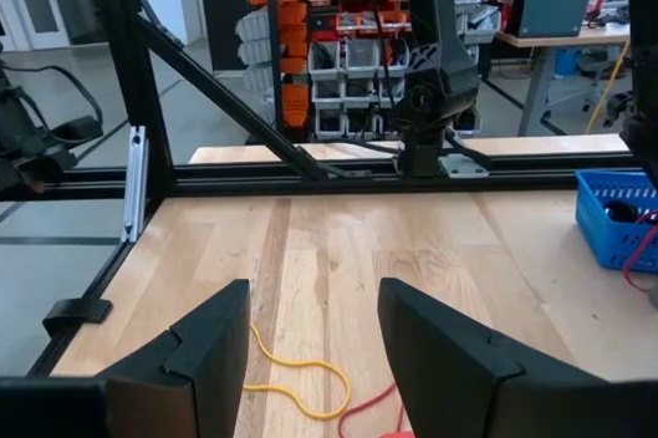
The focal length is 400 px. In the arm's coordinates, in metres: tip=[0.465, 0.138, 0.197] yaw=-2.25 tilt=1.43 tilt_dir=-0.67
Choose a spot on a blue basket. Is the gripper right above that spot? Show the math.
Blue basket: pixel (613, 237)
Spot straight below the gripper: below the picture
Gap right in the picture ≈ 0.287 m
Gap up in the picture ≈ 0.229 m
Picture right, in the arm's axes = (cos(yaw), sin(yaw)) = (cos(-2.25), sin(-2.25)) = (-0.628, -0.778)
Picture up, in the arm's axes = (-sin(yaw), cos(yaw)) = (0.778, -0.628)
Move = gap right · picture right + gap up · picture up = 0.287 · (-0.628, -0.778) + 0.229 · (0.778, -0.628) = (-0.002, -0.367) m
Goal = tip + move = (0.465, 0.138) + (-0.002, -0.367) = (0.463, -0.229) m
Distance to move = √((-0.002)² + (-0.367)²) = 0.367 m
Lined up (within 0.02 m)? 0.367 ≥ 0.02, so no
